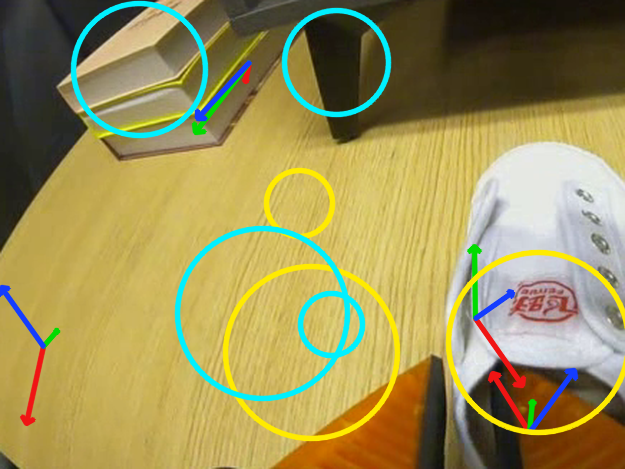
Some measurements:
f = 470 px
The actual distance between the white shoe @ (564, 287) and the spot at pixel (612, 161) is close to 13.1cm.
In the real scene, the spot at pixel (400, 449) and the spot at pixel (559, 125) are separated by 22.4cm, point to point.
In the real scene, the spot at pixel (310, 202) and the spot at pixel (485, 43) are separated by 20.3cm, point to point.
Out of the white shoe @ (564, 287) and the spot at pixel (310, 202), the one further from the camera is the spot at pixel (310, 202).
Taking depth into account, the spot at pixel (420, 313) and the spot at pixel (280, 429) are 9.3cm apart.
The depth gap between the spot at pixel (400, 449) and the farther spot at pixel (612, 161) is 10.3cm.
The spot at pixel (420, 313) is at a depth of 20.7cm.
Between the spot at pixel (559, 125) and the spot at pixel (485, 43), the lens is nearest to the spot at pixel (559, 125).
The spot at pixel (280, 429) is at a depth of 20.4cm.
